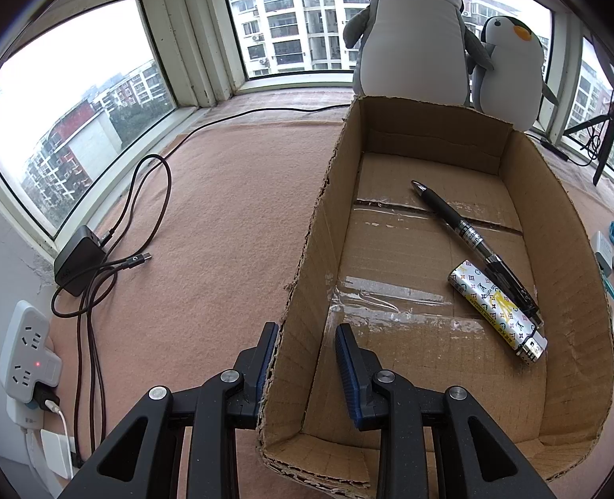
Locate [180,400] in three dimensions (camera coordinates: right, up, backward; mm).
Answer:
(-45, -52, -65)

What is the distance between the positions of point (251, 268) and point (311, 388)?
9.2cm

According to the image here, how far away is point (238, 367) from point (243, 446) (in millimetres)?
67

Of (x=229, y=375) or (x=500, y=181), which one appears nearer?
(x=229, y=375)

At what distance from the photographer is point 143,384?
124mm

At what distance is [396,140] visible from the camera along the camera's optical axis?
211 mm

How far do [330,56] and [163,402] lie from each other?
21.54 inches

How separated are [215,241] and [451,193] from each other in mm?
205

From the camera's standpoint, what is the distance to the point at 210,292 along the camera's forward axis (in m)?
0.162

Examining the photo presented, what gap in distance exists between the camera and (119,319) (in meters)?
0.157

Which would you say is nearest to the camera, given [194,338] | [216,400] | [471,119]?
[216,400]

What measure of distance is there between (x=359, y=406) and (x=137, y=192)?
329mm

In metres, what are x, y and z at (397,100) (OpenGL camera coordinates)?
(0.081, 0.137, -0.182)

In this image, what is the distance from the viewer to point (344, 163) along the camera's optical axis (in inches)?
5.91

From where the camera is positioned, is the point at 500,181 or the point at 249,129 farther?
the point at 249,129

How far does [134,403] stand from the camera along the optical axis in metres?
0.115

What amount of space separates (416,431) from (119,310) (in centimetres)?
22.5

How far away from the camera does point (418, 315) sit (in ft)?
0.422

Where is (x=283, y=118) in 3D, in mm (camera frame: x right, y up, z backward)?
(-35, 192, -320)

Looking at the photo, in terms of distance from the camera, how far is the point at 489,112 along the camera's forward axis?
0.864 feet

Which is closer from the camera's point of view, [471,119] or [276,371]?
[276,371]

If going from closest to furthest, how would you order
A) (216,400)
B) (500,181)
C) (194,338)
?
(216,400) → (194,338) → (500,181)

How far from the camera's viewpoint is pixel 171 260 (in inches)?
7.29
